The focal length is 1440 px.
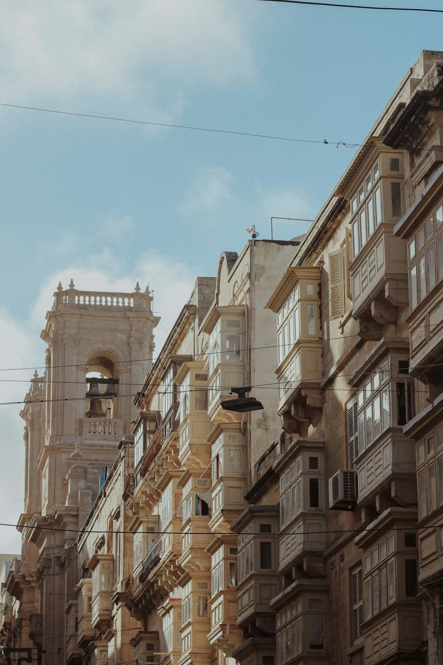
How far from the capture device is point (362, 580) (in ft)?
90.0

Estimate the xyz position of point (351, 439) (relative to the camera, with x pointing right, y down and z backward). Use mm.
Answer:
(2567, 2118, -28514)

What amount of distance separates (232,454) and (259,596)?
594 cm

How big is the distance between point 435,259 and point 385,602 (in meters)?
6.25

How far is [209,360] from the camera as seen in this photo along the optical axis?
4153 cm

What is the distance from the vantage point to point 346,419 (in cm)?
2898

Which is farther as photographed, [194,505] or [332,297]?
[194,505]

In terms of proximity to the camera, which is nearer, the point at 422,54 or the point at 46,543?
the point at 422,54

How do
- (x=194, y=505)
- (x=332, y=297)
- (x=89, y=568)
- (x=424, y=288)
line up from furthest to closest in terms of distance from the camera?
(x=89, y=568) > (x=194, y=505) > (x=332, y=297) > (x=424, y=288)

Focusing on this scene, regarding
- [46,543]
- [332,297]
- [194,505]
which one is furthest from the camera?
[46,543]

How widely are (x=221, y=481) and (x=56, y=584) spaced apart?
41284 millimetres

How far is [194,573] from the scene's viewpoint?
41.5 m

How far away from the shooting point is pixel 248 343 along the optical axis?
39.1 metres

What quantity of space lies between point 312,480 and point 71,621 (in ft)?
141

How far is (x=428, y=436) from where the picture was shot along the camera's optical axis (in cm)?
2273

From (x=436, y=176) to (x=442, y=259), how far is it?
1.31m

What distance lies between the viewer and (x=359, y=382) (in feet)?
90.2

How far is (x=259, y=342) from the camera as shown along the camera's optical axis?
39.1m

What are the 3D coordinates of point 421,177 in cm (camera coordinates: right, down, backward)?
(354, -275, -2563)

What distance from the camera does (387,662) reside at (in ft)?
80.6

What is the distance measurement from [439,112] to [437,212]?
2.60m

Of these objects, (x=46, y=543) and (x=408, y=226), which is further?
(x=46, y=543)

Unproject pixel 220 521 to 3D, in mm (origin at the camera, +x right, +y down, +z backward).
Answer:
(-14, 5046, -38544)
